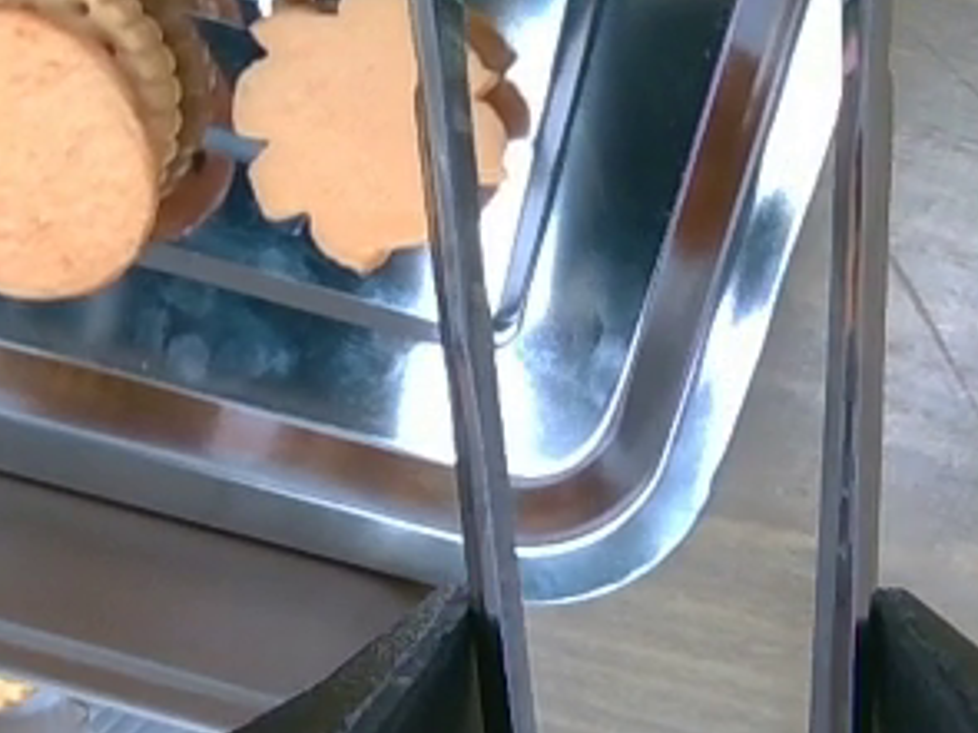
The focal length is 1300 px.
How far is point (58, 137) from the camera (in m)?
0.20
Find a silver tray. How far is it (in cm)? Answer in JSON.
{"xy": [246, 386], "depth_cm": 23.4}
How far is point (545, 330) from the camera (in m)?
0.23
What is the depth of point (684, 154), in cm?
21.3
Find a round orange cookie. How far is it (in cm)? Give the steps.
Location: (18, 167)
Endpoints: (19, 11), (19, 296)
Apparent span = 296 - 11 = 285 px
Actual span: about 4.3 cm
Distance = focal length * actual span / apparent span = 1300 * 4.3 / 285 = 19.6 cm
